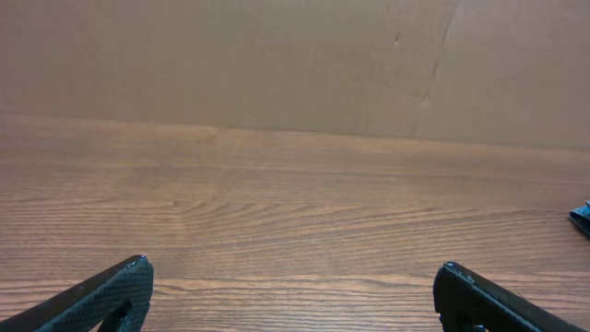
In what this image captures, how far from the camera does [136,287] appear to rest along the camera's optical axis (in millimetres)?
87

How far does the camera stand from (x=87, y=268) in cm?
28.2

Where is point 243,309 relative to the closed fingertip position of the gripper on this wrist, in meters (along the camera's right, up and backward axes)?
(-0.046, -0.093, -0.171)

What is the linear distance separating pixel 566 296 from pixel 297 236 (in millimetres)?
302

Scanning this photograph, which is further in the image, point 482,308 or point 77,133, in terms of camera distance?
point 77,133

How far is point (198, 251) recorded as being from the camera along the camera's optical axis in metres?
0.318

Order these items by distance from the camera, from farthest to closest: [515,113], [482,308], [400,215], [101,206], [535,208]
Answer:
[515,113], [535,208], [400,215], [101,206], [482,308]

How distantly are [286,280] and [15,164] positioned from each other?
1.364 ft

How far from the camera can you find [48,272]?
0.900ft

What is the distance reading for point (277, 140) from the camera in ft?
1.898

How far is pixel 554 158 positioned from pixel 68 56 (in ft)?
3.311

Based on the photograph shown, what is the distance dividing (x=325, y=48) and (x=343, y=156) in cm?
20.5

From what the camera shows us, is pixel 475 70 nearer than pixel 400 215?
No

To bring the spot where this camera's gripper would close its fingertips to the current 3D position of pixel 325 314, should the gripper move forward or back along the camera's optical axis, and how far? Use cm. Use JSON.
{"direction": "forward", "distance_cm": 17.6}

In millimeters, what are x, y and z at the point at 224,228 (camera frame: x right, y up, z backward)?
(-85, -71, -353)

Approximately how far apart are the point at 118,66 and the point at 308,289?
19.70 inches

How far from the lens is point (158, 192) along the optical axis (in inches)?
15.65

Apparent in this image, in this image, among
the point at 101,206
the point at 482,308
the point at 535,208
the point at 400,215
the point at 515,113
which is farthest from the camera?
the point at 515,113

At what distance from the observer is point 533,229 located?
1.404 feet

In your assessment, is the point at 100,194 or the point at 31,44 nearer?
the point at 100,194

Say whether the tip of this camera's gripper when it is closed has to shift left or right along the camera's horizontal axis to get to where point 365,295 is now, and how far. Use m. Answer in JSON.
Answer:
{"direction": "right", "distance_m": 0.069}

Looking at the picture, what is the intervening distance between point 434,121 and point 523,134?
0.800 ft

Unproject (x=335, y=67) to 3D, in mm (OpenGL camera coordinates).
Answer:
(74, 194, -580)

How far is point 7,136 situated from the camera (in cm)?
47.8

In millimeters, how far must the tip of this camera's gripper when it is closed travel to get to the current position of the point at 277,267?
228

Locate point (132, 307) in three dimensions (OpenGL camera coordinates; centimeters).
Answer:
(-4.7, -4.0, -8.4)

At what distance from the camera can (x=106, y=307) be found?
7.3 centimetres
